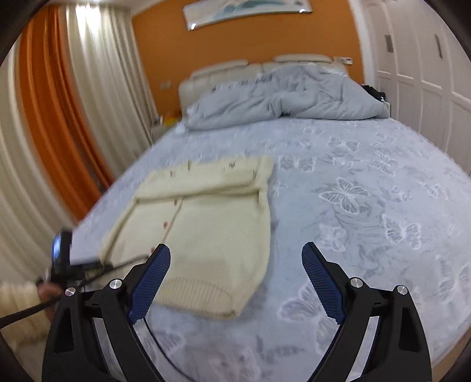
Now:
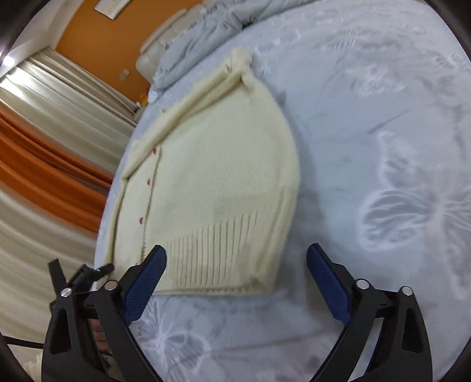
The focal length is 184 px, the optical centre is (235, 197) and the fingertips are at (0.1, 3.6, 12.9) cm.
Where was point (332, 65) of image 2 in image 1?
[316, 215]
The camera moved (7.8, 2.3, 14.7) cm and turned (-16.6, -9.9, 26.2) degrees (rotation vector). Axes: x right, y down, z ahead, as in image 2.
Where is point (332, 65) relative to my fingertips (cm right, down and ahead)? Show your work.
Match in image 1: (316, 215)
Lens distortion: too large to triangulate
Depth ≈ 16.8 cm
Right of the camera ≈ 12.8 cm
Down from the camera ≈ -17.4 cm
Offset = (right, down, depth) − fingertips = (12.8, -17.4, 16.8) − (0.1, 3.6, 12.9) = (12.7, -21.0, 3.9) cm
Would the fingertips close on that exact spot? no
